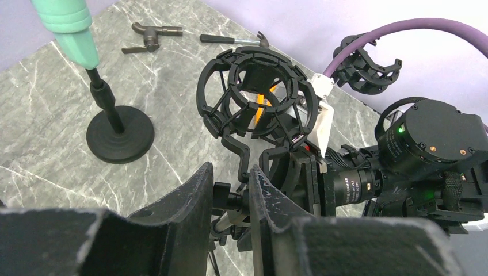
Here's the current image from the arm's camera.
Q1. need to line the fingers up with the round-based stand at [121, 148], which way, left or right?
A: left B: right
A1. A: left

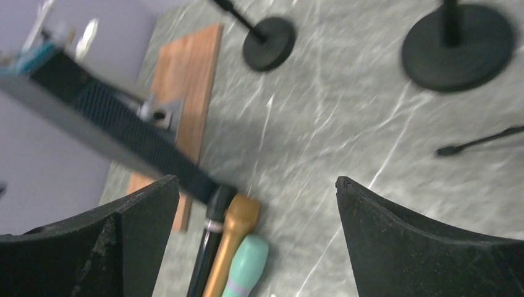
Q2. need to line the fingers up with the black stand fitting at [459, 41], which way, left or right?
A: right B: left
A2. A: right

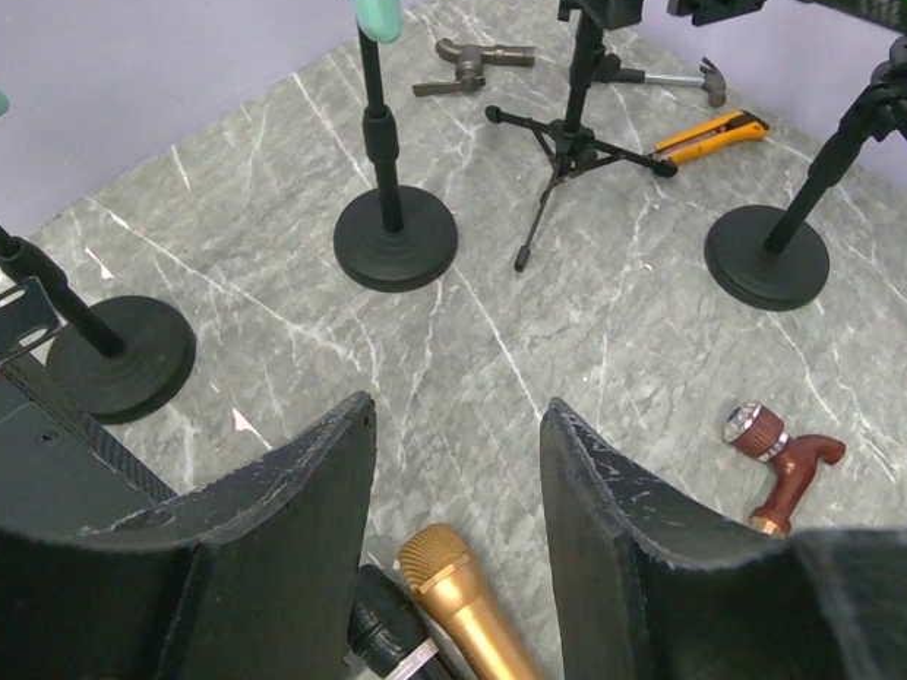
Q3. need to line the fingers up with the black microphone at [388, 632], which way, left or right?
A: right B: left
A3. B: left

